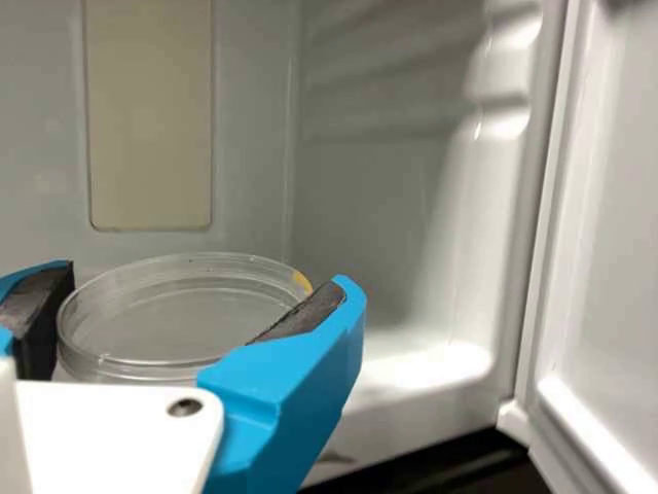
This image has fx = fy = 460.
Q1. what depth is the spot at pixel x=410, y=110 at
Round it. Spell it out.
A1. Thirty-one centimetres

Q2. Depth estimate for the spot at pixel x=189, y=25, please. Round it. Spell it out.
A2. Forty centimetres

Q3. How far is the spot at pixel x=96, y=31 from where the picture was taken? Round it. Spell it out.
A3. Thirty-seven centimetres

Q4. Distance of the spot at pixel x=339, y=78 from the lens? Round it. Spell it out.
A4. Thirty-nine centimetres

